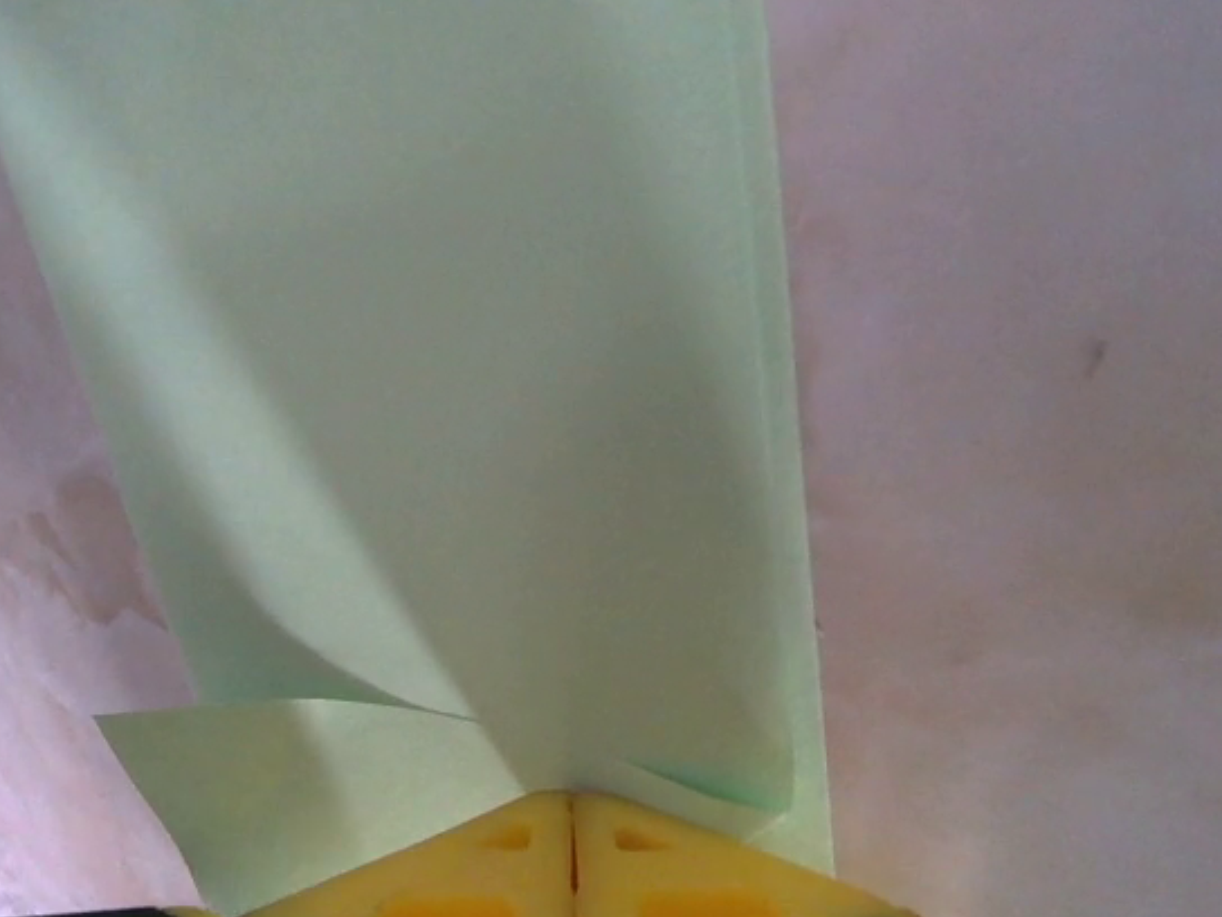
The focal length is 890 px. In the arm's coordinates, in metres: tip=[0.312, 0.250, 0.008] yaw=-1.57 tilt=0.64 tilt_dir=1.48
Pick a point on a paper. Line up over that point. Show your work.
Paper: pixel (407, 232)
Going straight down, the gripper lands at: (584, 833)
Offset right in the image ≈ -0.019 m
Offset up in the image ≈ 0.060 m
Image right, in the arm's axes = (cos(yaw), sin(yaw)) = (cos(-1.57), sin(-1.57)) = (0.001, -1.000)
Image up, in the arm's axes = (-sin(yaw), cos(yaw)) = (1.000, 0.001)
Move = offset right × image right + offset up × image up = -0.019 × (0.001, -1.000) + 0.060 × (1.000, 0.001) = (0.060, 0.019) m
Goal = tip + move = (0.312, 0.250) + (0.060, 0.019) = (0.372, 0.269) m
Distance to move = √(0.060² + 0.019²) = 0.063 m
Lined up before the move (within 0.02 m)? 0.063 ≥ 0.02, so no
